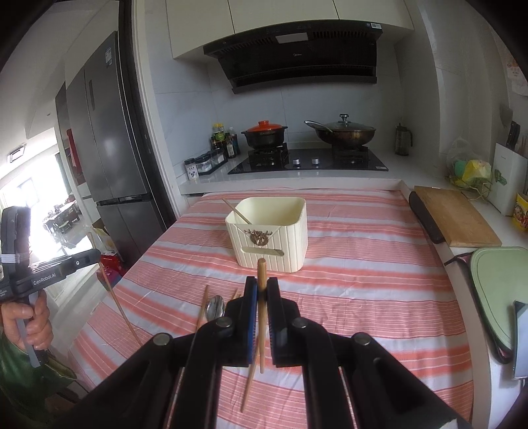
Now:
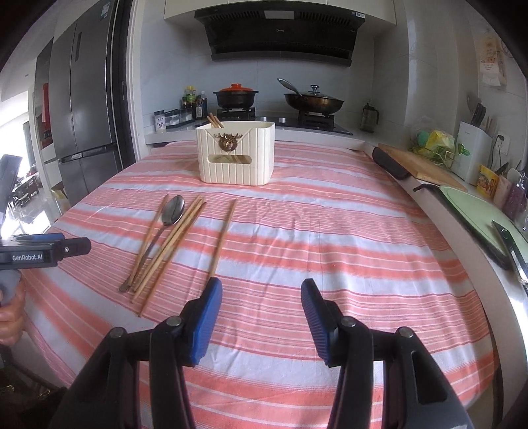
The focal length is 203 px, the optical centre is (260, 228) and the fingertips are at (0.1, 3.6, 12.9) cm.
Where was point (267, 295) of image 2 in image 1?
[289, 398]
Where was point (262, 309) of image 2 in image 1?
[285, 409]
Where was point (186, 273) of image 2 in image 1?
[231, 378]
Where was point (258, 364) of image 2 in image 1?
out of view
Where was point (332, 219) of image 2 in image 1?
[357, 317]
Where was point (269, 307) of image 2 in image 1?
[290, 407]
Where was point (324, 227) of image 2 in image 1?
[348, 329]
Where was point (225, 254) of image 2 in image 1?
[260, 361]
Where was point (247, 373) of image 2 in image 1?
out of view
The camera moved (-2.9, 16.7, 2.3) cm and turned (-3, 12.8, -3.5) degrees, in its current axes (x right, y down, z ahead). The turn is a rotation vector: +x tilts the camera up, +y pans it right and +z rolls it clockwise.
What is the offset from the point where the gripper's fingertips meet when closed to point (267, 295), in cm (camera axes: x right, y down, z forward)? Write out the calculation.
Same point in image 1: (289, 398)
Lens distortion: too large to triangulate
Estimated depth ≈ 20.9 cm
Right of the camera ≈ 0.7 cm
Down from the camera ≈ 7.2 cm
From the fingertips = (right, down, depth) - fingertips = (0.7, 7.2, 20.9) - (0.1, 3.6, 12.9) = (0.6, 3.6, 8.0) cm
Would closing now pinch that exact spot? no
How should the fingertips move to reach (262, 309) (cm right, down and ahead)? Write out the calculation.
Same point in image 1: (285, 409)
Lens distortion: too large to triangulate
Estimated depth ≈ 19.5 cm
Right of the camera ≈ 0.2 cm
Down from the camera ≈ 8.3 cm
From the fingertips = (right, down, depth) - fingertips = (0.2, 8.3, 19.5) - (0.1, 3.6, 12.9) = (0.1, 4.7, 6.6) cm
Would closing now pinch that exact spot? no
